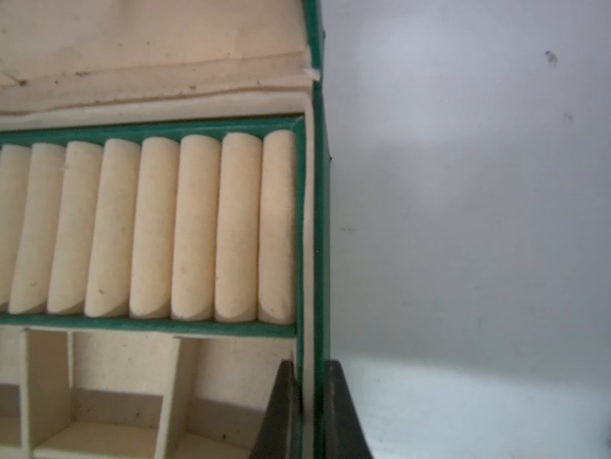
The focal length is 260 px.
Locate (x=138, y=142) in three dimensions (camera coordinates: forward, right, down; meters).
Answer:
(0.104, -0.068, -0.033)

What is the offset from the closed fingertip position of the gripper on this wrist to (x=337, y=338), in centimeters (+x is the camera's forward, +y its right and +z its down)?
(3.7, 1.6, 0.2)

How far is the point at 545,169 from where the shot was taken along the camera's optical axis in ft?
0.387

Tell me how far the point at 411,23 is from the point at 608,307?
155mm

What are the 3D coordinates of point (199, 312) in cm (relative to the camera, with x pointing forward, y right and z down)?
(9.4, -3.9, 2.8)

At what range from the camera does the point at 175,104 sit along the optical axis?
9.8 centimetres

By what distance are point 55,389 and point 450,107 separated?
228 mm

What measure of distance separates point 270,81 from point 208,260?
0.217ft

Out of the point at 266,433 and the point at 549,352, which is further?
the point at 549,352

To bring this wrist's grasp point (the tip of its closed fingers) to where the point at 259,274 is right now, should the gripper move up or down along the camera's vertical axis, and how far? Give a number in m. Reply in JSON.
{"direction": "up", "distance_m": 0.035}

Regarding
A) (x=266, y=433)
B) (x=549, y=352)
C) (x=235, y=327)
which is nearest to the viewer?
(x=266, y=433)

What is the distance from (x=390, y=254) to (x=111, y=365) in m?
0.145

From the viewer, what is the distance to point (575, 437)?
0.106 metres

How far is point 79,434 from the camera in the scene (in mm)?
117

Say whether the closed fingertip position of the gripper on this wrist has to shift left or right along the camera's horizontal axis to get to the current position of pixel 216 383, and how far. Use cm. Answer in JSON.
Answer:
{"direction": "left", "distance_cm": 4.2}

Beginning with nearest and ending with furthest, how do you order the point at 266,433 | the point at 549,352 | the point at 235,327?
the point at 266,433 < the point at 235,327 < the point at 549,352

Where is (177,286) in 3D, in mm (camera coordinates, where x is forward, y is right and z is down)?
(95, -47, 20)

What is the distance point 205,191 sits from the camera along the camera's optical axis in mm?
98

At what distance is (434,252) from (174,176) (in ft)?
0.396

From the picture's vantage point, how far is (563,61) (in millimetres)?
121

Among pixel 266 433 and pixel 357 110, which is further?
pixel 357 110

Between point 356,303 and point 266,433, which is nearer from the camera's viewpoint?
point 266,433

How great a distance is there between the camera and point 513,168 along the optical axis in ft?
0.397

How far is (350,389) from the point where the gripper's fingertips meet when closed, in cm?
4.7

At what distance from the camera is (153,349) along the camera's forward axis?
0.122m

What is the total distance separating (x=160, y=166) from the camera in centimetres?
10.0

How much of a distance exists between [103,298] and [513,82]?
0.202 m
